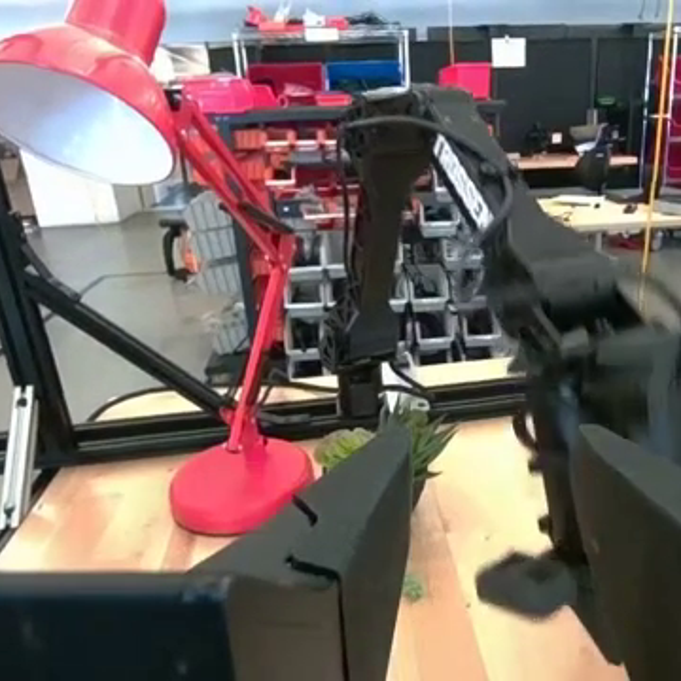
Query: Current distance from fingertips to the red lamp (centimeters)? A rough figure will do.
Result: I estimate 40 cm.
